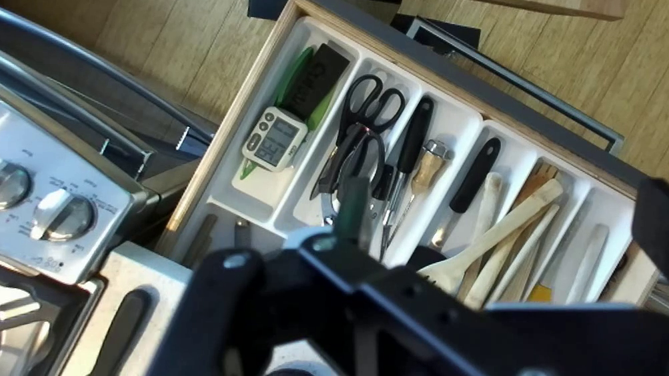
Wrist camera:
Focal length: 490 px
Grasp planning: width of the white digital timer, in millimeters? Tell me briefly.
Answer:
Around 64 mm across.
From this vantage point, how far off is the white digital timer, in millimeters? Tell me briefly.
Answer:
Depth: 666 mm.
